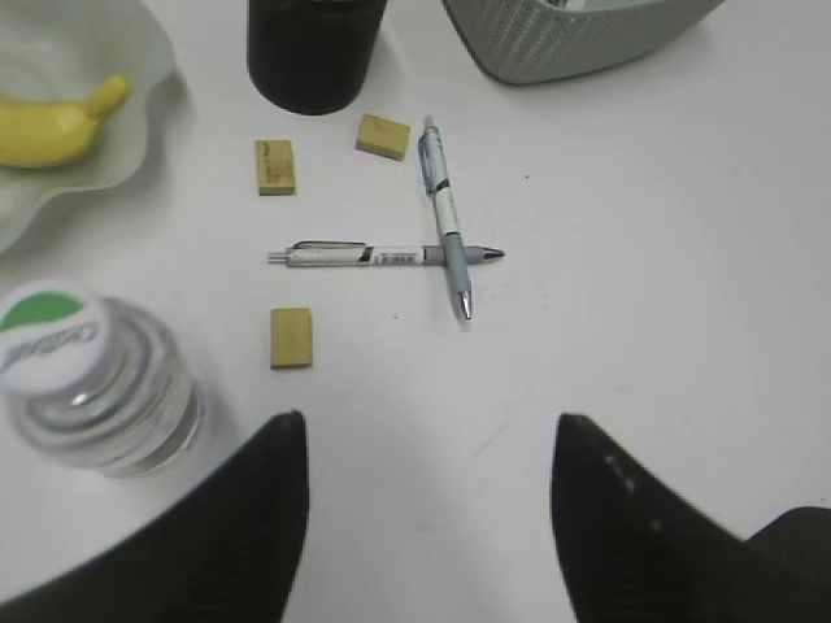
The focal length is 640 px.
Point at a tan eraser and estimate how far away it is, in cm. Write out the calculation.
Pixel: (290, 336)
Endpoints: (291, 308), (291, 369)
Size in the image = 369 − 308 = 61 px
Real size ≈ 3.4 cm
Distance = focal length × real size / size in the image = 640 × 3.4 / 61 = 35.7 cm
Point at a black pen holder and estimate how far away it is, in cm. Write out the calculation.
Pixel: (317, 52)
Endpoints: (247, 57), (370, 57)
Size in the image = 370 − 247 = 123 px
Real size ≈ 7.6 cm
Distance = focal length × real size / size in the image = 640 × 7.6 / 123 = 39.5 cm
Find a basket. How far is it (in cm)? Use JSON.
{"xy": [573, 39], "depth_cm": 40.3}
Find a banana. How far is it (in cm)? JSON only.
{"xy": [59, 125], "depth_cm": 33.0}
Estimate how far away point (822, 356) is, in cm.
44.6
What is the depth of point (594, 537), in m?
0.096
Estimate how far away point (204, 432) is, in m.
0.333
